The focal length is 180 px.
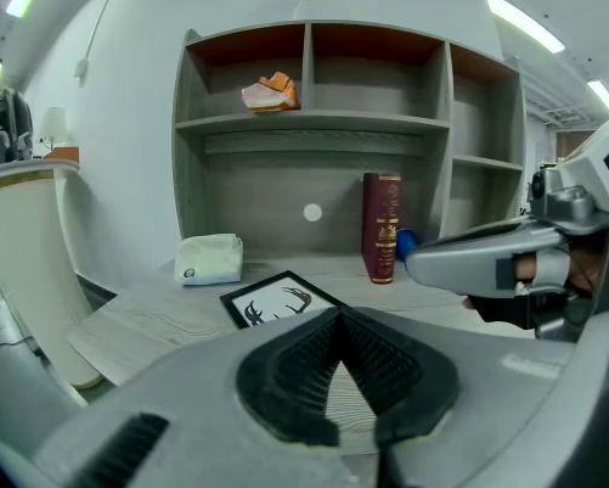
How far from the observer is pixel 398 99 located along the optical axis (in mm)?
345

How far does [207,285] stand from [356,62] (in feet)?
2.104

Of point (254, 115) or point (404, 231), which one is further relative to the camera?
point (404, 231)

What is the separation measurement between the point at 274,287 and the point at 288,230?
21.0 cm

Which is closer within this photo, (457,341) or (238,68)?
(457,341)

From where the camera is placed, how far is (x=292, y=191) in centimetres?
48.0

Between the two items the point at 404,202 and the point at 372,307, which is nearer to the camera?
the point at 372,307

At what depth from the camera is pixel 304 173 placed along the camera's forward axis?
0.457 meters

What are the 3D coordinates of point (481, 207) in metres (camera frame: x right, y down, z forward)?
(0.539, -0.097, 0.398)

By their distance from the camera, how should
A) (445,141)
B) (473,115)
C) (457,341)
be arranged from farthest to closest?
(473,115), (445,141), (457,341)

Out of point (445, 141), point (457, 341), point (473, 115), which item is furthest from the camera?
point (473, 115)

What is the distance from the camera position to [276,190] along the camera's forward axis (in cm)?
48.5

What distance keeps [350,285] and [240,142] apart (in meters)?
0.446

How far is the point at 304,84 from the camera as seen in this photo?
0.272 metres

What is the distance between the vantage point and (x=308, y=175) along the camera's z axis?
1.503 ft

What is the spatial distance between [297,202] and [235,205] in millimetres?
183

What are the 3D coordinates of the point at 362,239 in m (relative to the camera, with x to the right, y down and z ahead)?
(0.156, -0.011, 0.475)

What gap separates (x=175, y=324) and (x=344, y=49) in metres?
0.666

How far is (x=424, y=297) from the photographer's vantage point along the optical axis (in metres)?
0.297

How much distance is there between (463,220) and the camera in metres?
0.424

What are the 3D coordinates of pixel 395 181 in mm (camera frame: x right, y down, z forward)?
(156, -106, 278)

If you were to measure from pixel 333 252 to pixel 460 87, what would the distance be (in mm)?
619

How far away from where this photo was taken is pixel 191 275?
1.177ft
